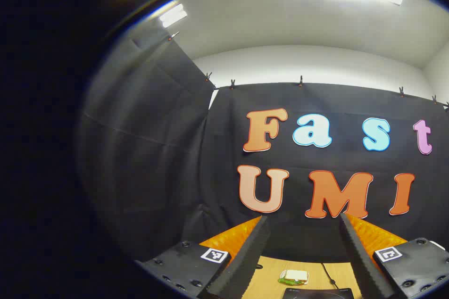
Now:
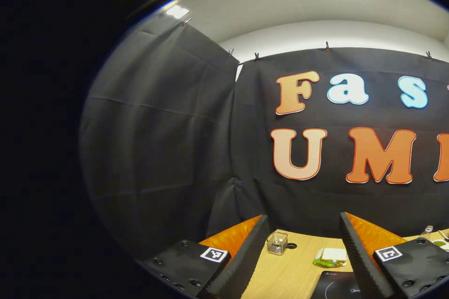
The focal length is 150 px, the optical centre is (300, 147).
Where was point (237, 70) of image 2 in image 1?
[212, 95]
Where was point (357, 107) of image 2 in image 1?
[320, 150]
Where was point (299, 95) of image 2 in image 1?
[266, 133]
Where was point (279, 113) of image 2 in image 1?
[246, 150]
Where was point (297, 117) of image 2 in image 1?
[262, 155]
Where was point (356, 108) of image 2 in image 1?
[319, 151]
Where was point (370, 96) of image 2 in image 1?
[333, 139]
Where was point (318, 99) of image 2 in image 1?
[283, 139]
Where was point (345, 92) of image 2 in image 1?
[310, 134]
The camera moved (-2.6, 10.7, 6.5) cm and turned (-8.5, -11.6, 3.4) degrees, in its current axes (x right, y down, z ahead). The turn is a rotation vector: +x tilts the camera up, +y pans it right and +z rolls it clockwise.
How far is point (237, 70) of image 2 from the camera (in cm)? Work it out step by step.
Match in image 1: (212, 95)
Lens distortion: too large to triangulate
Depth ≈ 91.9 cm
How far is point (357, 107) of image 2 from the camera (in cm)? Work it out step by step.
Match in image 1: (320, 150)
Lens distortion: too large to triangulate
Depth ≈ 65.0 cm
